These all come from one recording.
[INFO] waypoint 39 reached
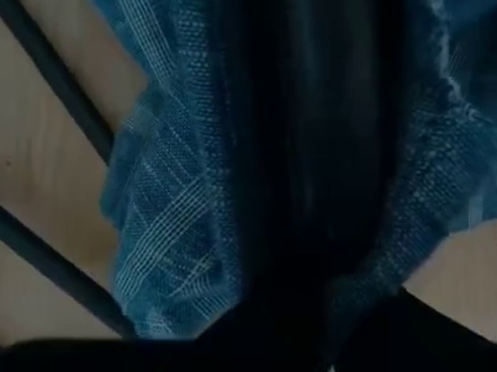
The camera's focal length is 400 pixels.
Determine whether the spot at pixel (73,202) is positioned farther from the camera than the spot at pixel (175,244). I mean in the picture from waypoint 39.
Yes

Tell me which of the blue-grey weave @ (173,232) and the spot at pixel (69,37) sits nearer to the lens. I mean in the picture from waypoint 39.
The blue-grey weave @ (173,232)

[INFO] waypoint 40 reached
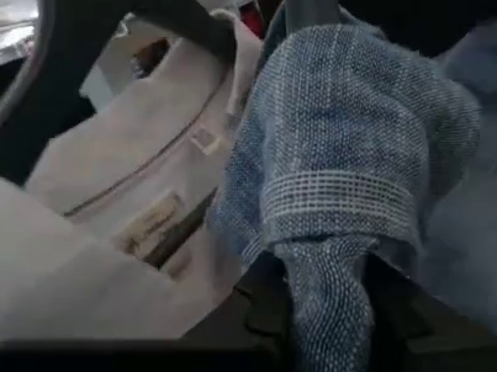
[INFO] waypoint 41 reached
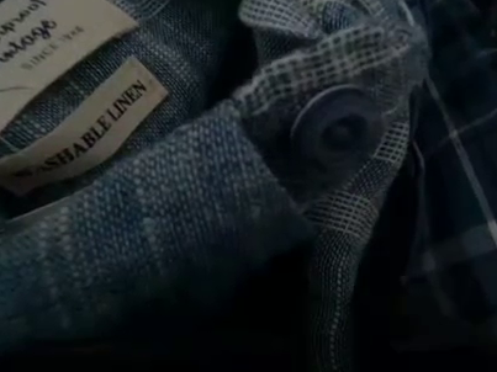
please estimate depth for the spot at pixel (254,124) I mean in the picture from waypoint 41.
Around 0.068 meters

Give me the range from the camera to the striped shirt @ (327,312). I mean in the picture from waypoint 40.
Around 0.072 meters

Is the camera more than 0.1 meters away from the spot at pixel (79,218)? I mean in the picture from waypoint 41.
No

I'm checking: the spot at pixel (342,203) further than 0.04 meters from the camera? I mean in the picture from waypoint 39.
Yes

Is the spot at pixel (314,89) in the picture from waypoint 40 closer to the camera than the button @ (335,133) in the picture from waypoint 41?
No

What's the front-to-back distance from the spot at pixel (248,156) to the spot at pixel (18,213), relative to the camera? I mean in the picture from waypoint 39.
Around 0.091 meters

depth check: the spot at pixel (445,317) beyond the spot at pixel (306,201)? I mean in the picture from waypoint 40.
No

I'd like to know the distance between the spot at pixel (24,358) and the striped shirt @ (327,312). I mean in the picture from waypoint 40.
Around 0.050 meters

